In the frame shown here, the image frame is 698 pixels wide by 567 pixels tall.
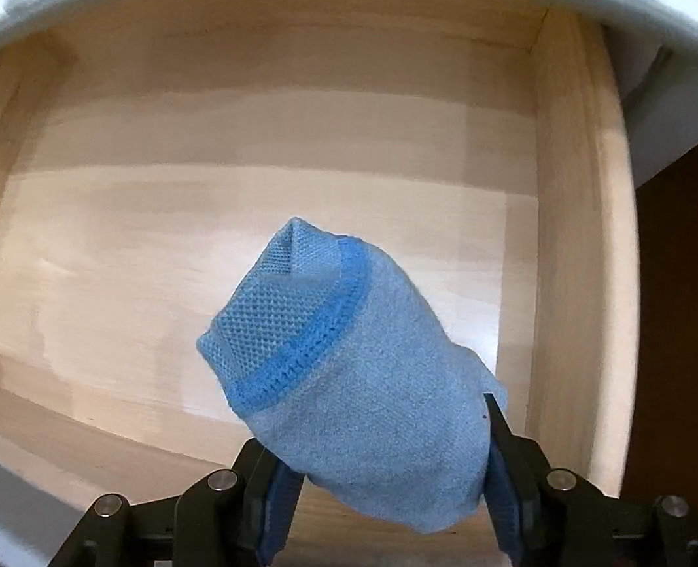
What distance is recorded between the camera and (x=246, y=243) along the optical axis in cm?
21.5

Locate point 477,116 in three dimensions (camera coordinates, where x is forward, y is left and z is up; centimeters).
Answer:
(21.9, -7.5, 10.1)

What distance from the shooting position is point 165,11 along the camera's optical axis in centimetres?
22.1

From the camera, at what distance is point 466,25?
21.4 centimetres

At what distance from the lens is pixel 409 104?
223 mm

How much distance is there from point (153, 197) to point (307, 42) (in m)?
0.142

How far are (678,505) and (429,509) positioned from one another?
2.29 inches

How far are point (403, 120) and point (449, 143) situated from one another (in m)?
0.030

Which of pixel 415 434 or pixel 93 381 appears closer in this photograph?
pixel 415 434

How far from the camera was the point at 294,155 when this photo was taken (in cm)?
22.3

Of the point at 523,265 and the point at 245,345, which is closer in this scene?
the point at 245,345

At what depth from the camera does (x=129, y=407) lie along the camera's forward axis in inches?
7.96

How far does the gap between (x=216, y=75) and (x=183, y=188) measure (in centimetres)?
8.6

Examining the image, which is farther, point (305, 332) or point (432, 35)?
point (432, 35)

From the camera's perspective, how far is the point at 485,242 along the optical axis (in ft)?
0.672

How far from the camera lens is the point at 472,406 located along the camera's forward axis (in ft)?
0.285

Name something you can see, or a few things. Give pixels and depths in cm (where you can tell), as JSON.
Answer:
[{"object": "blue underwear", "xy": [354, 373], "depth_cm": 7.5}, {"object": "drawer", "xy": [562, 247]}]

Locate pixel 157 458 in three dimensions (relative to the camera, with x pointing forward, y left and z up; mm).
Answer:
(179, 102, -89)
